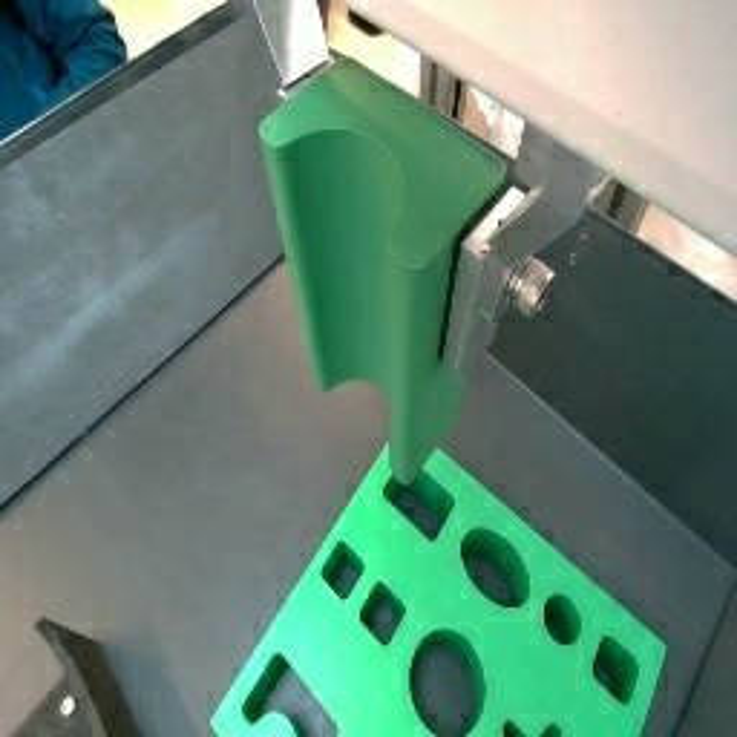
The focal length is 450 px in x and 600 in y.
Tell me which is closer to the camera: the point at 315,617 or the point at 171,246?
the point at 315,617

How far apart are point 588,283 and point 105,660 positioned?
453 millimetres

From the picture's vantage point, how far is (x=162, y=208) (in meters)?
0.454

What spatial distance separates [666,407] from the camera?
13.84 inches

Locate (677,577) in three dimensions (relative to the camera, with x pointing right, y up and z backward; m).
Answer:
(0.267, -0.132, -0.374)

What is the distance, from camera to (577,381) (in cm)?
40.6

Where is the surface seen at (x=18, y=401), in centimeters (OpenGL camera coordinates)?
(-32.7, -2.4, -42.6)

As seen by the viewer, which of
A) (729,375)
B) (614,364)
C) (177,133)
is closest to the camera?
(729,375)

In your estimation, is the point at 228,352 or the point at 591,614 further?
the point at 228,352

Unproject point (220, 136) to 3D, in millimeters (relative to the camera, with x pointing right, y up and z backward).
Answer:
(-145, 180, -462)

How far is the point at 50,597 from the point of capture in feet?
1.291

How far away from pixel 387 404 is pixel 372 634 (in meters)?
0.167

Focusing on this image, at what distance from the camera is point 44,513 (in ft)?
1.402

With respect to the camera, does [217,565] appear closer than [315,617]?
No

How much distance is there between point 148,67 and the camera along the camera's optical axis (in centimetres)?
39.3

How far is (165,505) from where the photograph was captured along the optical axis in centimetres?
42.5

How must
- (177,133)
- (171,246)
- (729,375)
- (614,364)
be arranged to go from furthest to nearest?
(171,246) > (177,133) > (614,364) > (729,375)

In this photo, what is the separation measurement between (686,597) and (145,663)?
449mm

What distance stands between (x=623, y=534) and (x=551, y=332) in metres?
0.147

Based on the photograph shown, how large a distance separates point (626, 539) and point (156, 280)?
19.42 inches

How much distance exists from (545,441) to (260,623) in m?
0.290

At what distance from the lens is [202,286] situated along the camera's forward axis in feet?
1.676

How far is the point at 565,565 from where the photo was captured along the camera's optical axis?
336 millimetres
